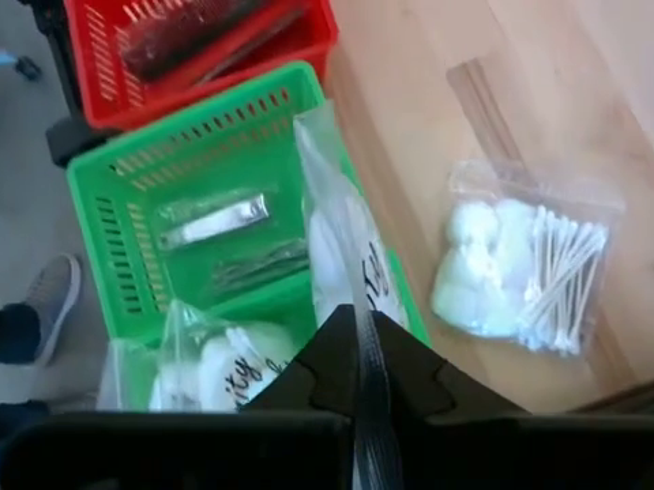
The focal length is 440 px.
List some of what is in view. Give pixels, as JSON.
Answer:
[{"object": "clear packet", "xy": [334, 233]}]

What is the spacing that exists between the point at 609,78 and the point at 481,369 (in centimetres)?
18.9

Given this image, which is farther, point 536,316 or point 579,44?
point 579,44

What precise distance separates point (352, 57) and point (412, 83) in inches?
1.67

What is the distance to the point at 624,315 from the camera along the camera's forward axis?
24.7cm

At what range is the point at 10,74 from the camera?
120.0cm

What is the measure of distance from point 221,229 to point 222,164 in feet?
0.141

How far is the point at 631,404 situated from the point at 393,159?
18.6 centimetres

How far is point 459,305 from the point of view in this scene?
24.2 cm

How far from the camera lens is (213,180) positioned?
0.279 meters

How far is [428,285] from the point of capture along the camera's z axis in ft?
0.854

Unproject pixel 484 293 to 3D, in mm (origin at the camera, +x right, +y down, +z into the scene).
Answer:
(84, 26, 237)

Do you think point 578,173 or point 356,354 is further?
point 578,173

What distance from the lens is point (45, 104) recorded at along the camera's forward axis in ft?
3.828

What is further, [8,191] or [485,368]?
[8,191]

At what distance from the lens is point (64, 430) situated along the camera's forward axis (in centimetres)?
3.3

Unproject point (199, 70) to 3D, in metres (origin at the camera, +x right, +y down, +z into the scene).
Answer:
(-0.086, -0.118, 0.294)

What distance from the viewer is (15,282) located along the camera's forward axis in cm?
114.5
